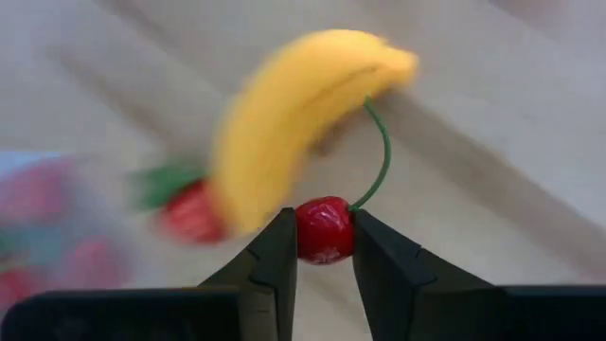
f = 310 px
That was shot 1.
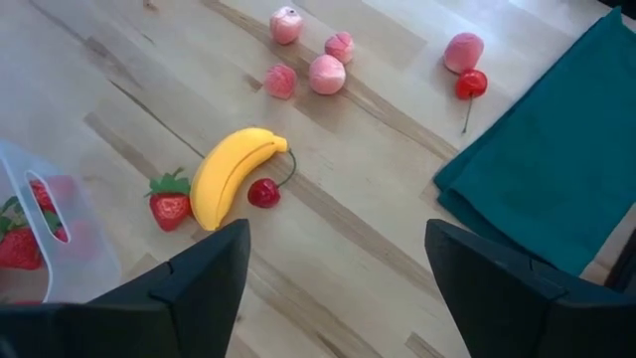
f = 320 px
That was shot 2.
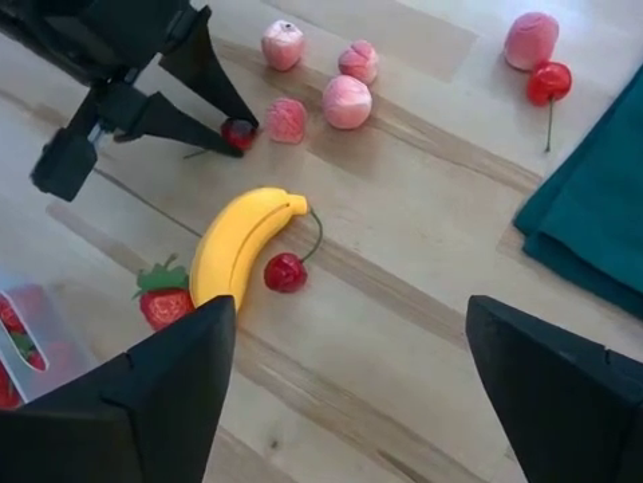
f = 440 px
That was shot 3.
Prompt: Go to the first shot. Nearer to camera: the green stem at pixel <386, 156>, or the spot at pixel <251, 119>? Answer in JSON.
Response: {"answer": "spot at pixel <251, 119>"}

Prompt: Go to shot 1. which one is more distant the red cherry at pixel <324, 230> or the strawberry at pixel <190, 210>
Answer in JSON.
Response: {"answer": "strawberry"}

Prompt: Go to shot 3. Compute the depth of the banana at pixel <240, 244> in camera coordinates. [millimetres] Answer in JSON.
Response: {"answer_mm": 257}

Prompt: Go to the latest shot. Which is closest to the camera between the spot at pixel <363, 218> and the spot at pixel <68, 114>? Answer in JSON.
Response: {"answer": "spot at pixel <363, 218>"}

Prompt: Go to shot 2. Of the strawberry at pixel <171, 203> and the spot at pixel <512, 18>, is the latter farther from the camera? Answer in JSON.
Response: {"answer": true}

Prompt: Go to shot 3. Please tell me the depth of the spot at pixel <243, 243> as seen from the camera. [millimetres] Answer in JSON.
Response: {"answer_mm": 257}

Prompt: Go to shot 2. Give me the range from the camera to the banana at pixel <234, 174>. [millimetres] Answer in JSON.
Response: {"answer_mm": 253}

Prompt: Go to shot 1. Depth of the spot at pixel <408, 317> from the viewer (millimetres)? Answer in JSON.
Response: {"answer_mm": 65}

